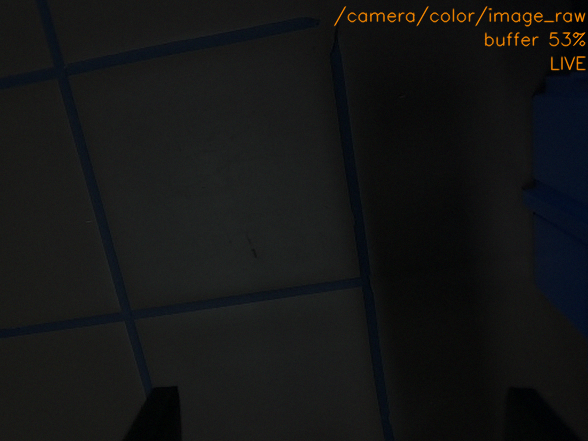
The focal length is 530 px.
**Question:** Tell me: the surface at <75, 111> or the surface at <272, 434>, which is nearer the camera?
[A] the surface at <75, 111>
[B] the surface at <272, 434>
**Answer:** A

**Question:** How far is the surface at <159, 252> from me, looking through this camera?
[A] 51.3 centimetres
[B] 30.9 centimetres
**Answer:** A

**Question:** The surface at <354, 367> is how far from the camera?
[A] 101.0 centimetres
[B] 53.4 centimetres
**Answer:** B

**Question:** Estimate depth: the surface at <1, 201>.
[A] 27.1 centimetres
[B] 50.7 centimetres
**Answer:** B

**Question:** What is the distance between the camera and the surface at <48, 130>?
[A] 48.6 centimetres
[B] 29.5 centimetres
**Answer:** A

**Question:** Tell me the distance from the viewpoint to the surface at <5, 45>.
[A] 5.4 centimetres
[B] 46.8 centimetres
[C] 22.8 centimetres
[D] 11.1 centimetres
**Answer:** B

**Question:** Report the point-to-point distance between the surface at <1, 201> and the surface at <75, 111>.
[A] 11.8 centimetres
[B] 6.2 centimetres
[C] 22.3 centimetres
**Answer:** A

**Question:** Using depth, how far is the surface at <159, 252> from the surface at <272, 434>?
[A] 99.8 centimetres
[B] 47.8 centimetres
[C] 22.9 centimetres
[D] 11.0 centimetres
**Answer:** C

